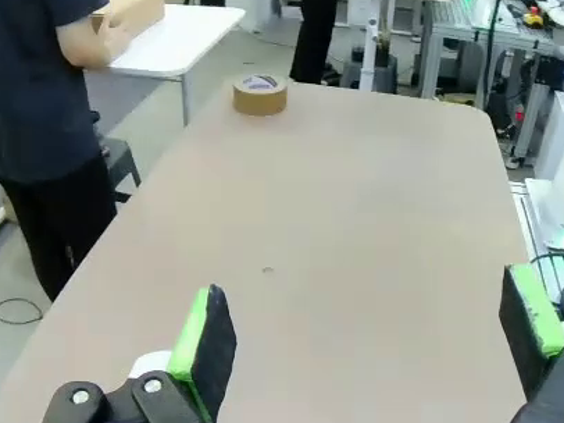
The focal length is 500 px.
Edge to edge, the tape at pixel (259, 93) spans 10.4 cm.
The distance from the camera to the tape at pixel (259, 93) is 95.7 cm.
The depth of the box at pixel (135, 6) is 132.5 cm.
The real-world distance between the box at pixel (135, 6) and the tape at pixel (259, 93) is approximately 62.8 cm.
